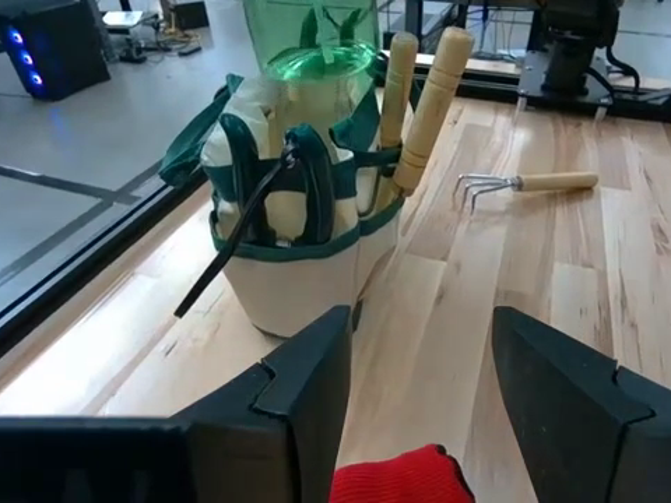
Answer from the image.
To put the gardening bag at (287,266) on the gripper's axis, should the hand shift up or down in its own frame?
down
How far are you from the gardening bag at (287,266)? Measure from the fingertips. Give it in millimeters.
155
